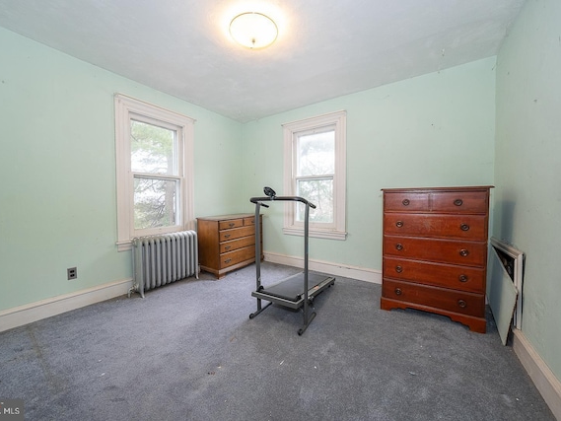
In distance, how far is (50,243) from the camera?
81.6 inches

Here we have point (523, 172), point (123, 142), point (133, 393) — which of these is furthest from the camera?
point (123, 142)

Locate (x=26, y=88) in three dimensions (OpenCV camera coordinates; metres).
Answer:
(-2.33, -1.12, 1.93)

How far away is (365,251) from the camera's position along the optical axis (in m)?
3.11

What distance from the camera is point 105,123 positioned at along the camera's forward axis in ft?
7.97

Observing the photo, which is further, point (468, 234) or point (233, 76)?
point (233, 76)

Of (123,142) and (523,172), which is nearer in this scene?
(523,172)

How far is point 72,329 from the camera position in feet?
6.10

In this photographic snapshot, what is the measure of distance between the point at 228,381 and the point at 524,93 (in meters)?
2.94

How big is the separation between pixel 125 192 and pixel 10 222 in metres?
0.96

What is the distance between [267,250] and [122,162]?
257 cm

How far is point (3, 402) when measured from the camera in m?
1.15

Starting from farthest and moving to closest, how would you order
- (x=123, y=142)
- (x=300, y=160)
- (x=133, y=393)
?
(x=300, y=160) > (x=123, y=142) > (x=133, y=393)

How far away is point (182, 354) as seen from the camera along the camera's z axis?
62.6 inches

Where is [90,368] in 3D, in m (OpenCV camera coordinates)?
(-1.28, 1.06, 1.43)

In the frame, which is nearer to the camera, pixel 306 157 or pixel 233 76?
pixel 233 76

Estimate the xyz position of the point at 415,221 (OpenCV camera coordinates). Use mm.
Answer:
(1250, 101, 2125)

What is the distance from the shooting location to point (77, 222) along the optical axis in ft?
7.34

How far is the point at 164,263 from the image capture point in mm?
2754

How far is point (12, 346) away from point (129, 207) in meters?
1.51

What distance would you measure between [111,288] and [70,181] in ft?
4.10

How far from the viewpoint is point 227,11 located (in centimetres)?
170

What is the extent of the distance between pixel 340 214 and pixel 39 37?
372 cm
